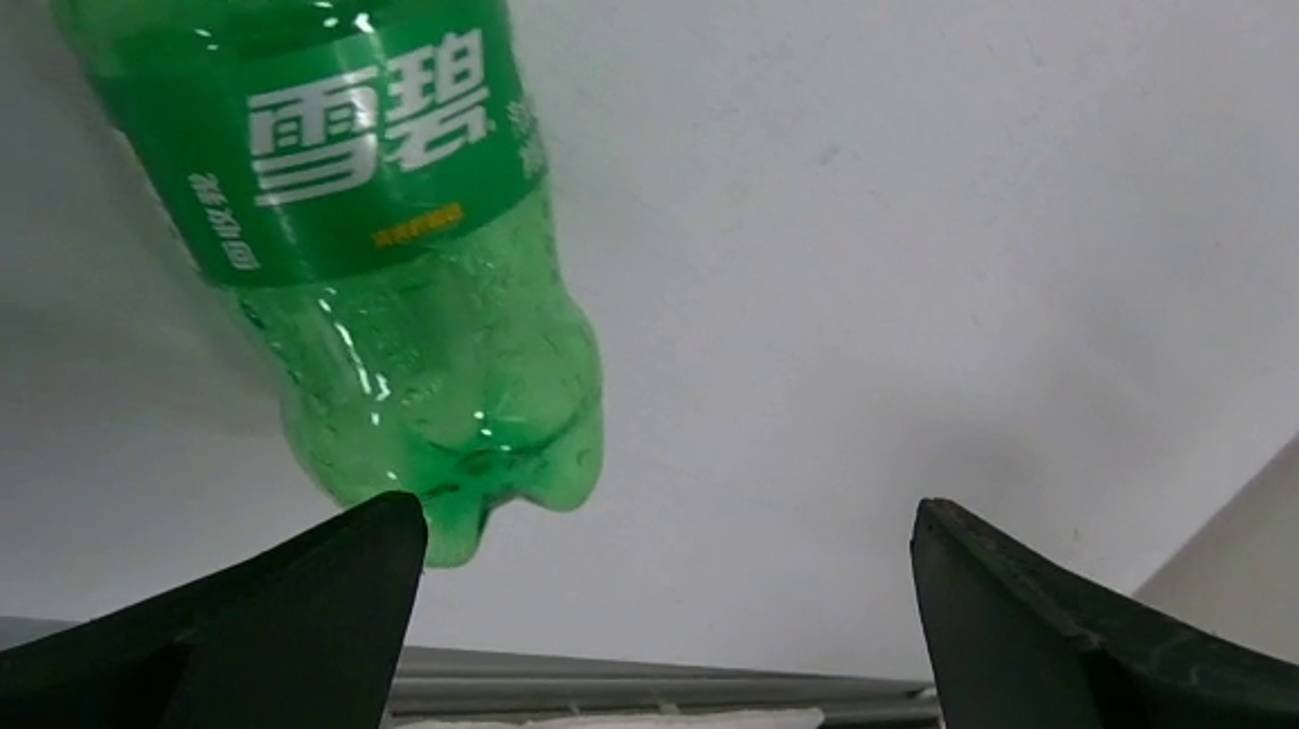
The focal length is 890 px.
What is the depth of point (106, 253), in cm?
16.5
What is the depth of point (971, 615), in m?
0.117
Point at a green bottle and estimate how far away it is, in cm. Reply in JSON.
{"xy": [289, 34], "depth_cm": 10.9}
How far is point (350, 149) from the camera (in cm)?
11.7
